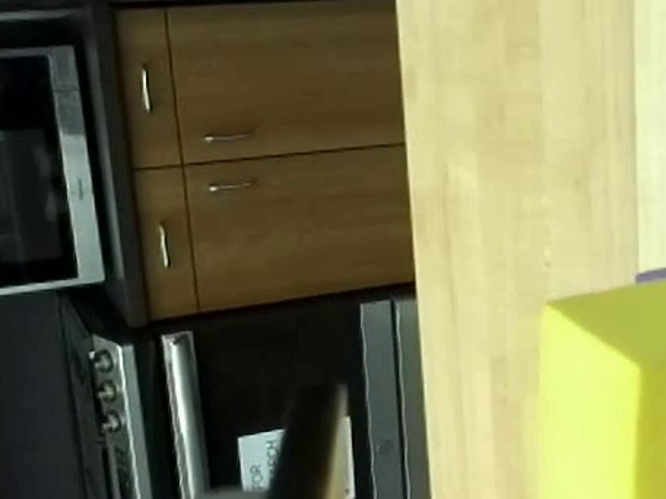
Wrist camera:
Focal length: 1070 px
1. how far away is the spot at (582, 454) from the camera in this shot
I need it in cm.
21.5 cm
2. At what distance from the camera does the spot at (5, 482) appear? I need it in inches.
114.1 in
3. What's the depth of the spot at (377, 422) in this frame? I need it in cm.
276.1 cm
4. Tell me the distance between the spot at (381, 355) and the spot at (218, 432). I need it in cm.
47.1 cm
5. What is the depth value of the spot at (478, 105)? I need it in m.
0.409 m
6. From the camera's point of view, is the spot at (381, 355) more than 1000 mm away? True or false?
true
